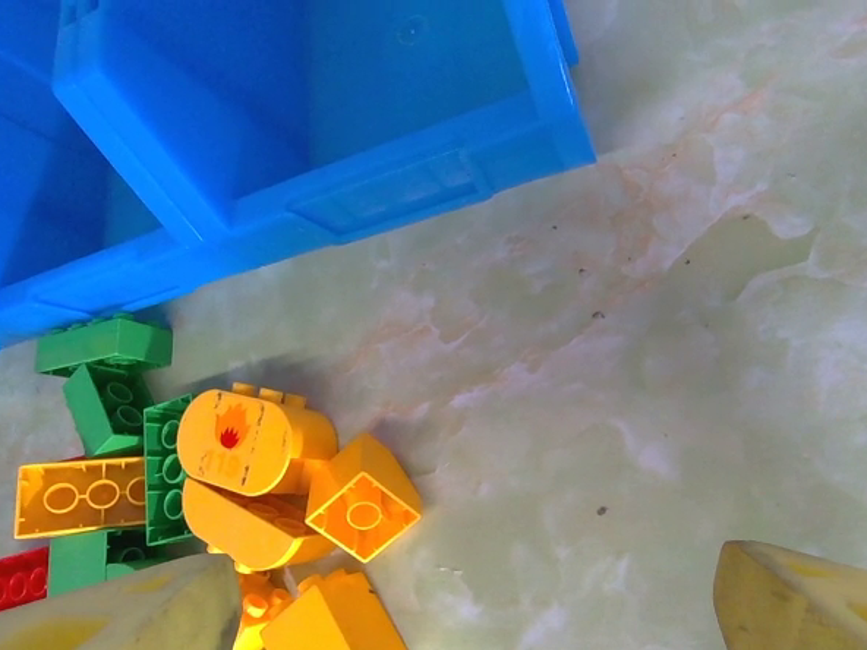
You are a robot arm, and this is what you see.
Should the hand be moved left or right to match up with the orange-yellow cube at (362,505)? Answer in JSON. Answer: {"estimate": "left"}
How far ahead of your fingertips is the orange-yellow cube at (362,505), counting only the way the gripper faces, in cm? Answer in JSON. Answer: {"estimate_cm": 10.3}
